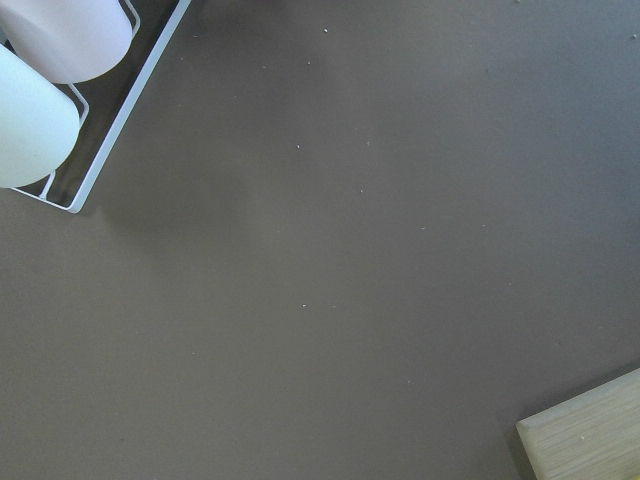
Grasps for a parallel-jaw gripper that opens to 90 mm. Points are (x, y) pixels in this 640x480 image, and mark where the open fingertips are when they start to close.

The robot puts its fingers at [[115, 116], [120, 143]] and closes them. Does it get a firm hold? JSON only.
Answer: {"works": false, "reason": "finger_hits_object"}

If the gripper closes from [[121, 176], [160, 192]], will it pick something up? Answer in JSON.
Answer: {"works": false, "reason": "misses"}

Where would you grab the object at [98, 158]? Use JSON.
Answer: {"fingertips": [[106, 118], [134, 129]]}

